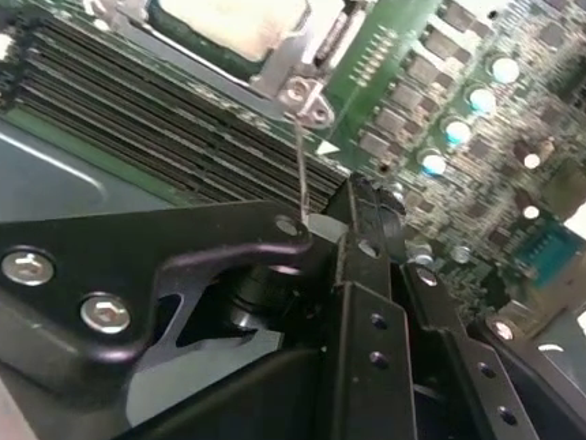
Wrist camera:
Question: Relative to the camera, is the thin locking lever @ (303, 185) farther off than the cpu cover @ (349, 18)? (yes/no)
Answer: Yes.

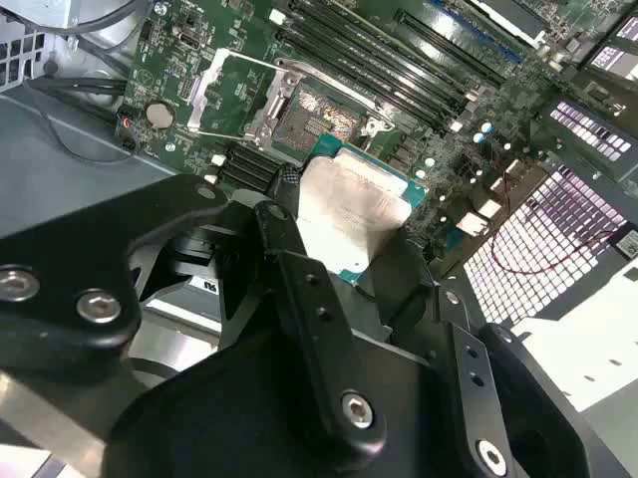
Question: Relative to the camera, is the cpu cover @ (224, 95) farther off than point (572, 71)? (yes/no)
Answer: Yes.

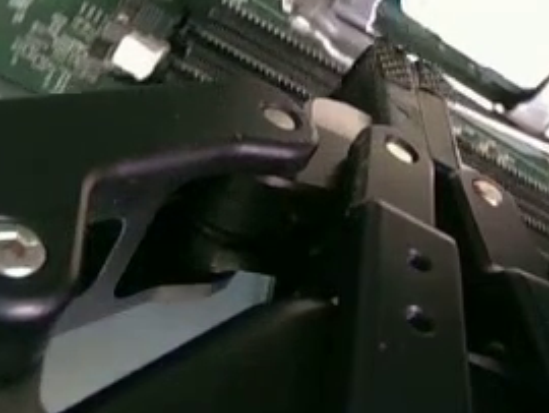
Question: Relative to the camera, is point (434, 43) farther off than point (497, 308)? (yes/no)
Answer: Yes.

